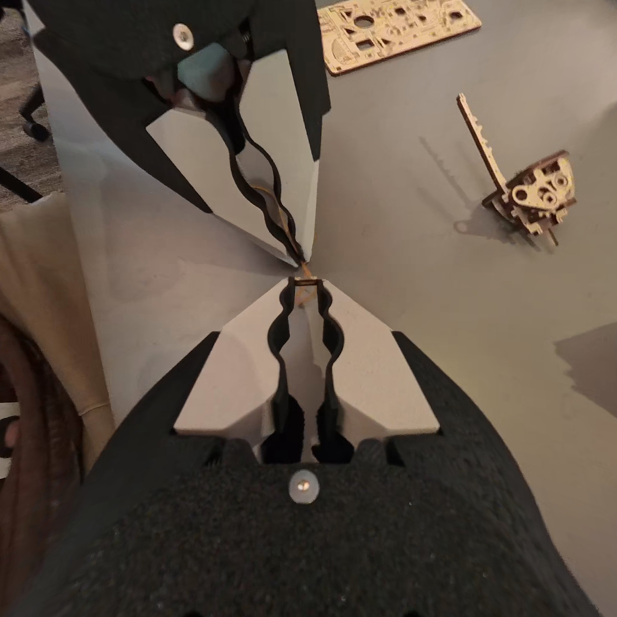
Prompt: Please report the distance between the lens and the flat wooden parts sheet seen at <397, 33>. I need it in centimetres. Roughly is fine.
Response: 26 cm.

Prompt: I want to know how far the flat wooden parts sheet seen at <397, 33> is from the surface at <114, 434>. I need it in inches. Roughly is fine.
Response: 15 in.

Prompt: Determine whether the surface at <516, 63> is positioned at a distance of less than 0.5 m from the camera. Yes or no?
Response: Yes.

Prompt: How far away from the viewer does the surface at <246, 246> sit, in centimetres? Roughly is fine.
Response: 20 cm.

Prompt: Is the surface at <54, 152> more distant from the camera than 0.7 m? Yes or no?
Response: Yes.

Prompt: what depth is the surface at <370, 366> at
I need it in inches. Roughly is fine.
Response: 3 in.

